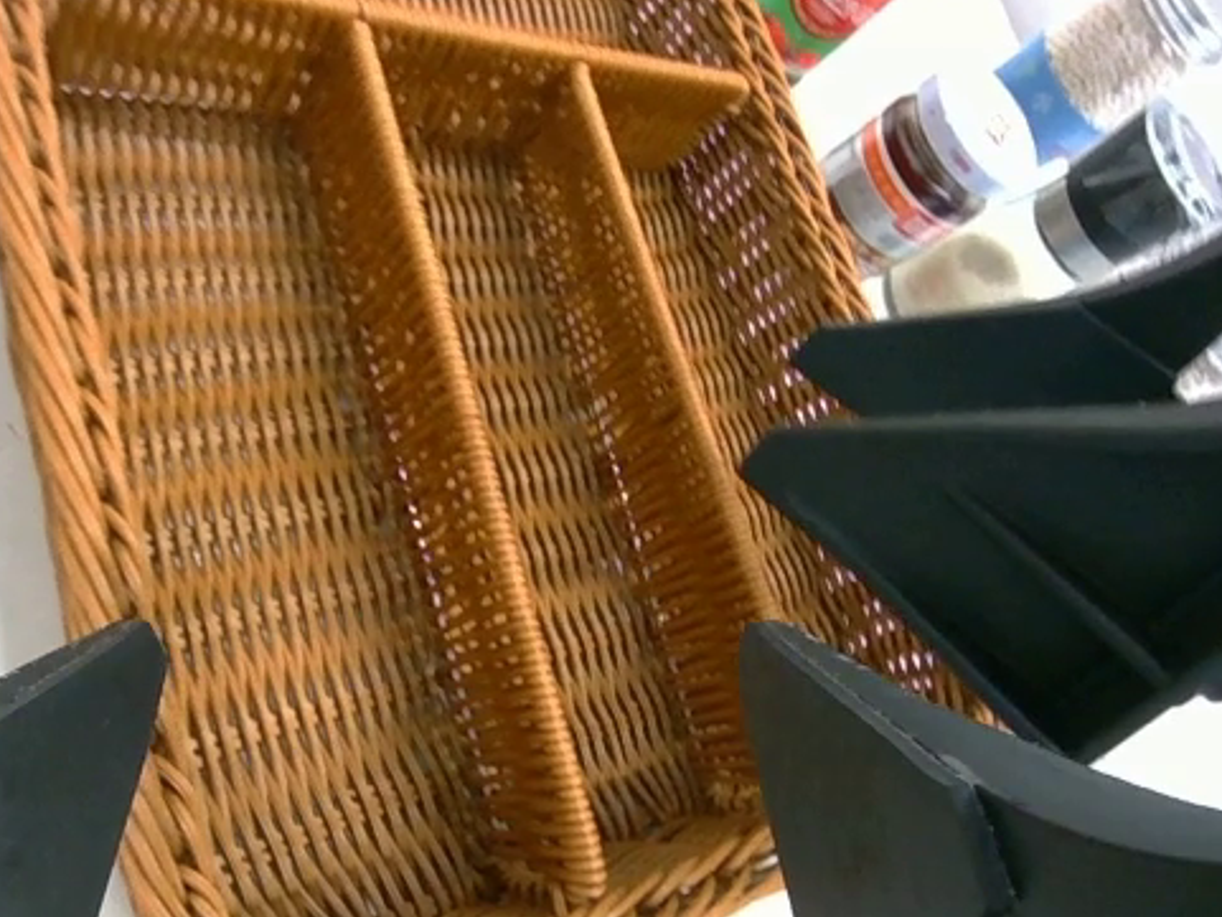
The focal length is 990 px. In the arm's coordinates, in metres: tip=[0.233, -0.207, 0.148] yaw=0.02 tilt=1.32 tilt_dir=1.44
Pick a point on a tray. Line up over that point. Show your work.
Tray: pixel (19, 288)
Going straight down, the gripper lands at: (203, 766)
Offset right in the image ≈ -0.064 m
Offset up in the image ≈ 0.090 m
Image right, in the arm's axes = (cos(yaw), sin(yaw)) = (cos(0.02), sin(0.02)) = (1.000, 0.020)
Image up, in the arm's axes = (-sin(yaw), cos(yaw)) = (-0.020, 1.000)
Move = offset right · image right + offset up · image up = -0.064 · (1.000, 0.020) + 0.090 · (-0.020, 1.000) = (-0.066, 0.089) m
New position = tip + move = (0.233, -0.207) + (-0.066, 0.089) = (0.167, -0.118) m
Distance to move = √((-0.066)² + 0.089²) = 0.111 m
Already lined up (within 0.02 m)? 0.111 ≥ 0.02, so no
